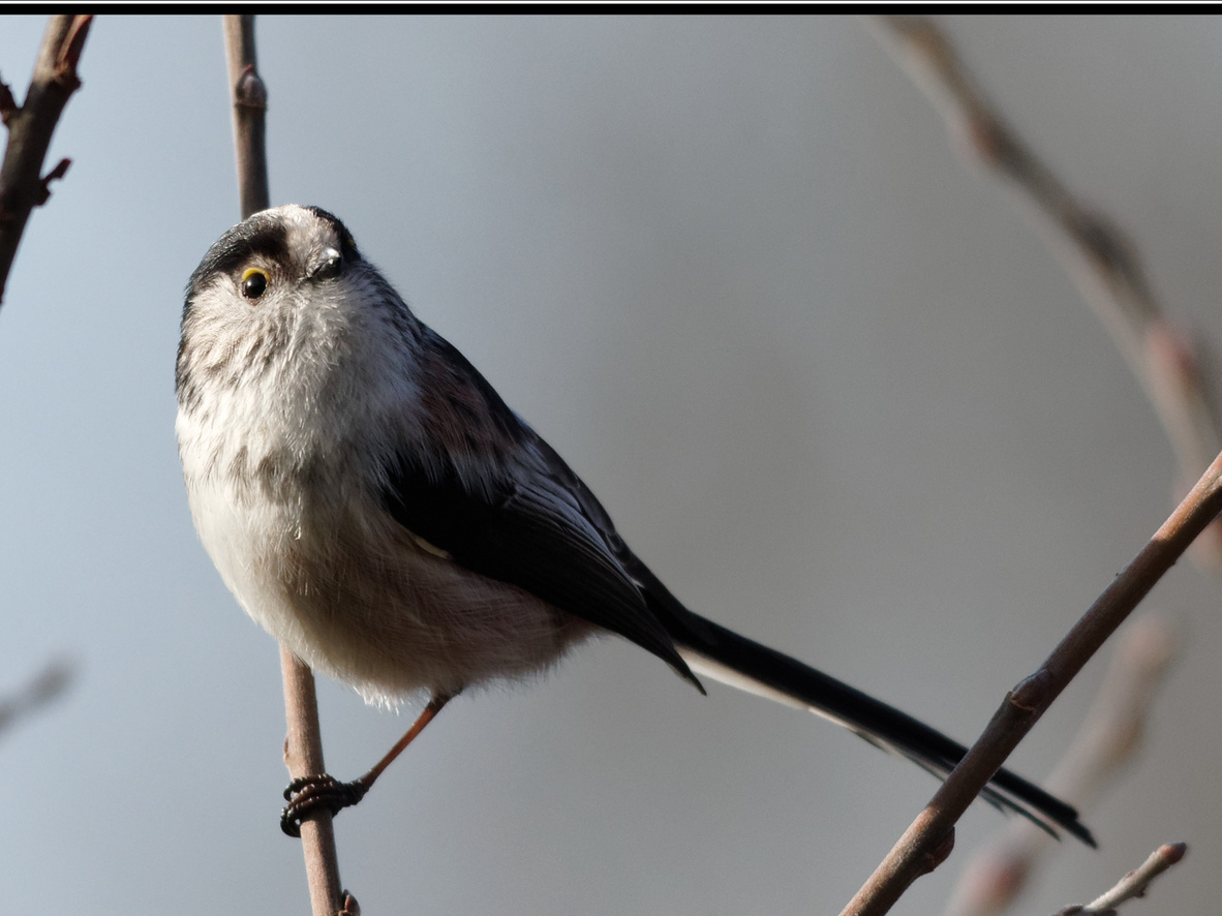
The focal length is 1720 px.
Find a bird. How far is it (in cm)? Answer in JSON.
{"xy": [432, 513], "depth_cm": 21.4}
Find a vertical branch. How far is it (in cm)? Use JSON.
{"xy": [297, 678], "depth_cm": 20.9}
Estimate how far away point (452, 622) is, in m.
0.217
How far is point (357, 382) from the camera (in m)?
0.209
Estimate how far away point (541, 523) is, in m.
0.226
